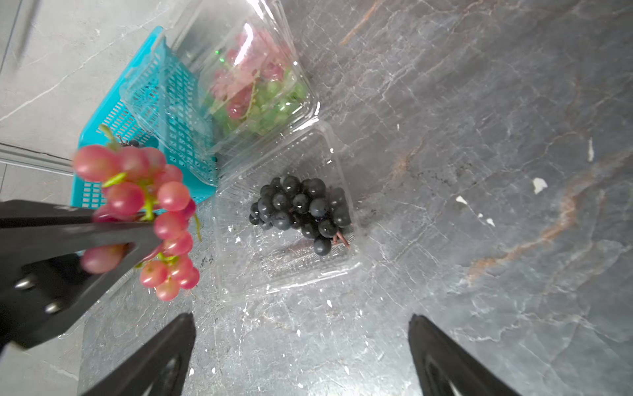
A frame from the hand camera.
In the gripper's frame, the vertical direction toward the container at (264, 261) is down.
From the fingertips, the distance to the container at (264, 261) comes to 20cm.
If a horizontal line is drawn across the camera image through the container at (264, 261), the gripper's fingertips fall below it.
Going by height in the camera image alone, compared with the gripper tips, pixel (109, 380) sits lower.
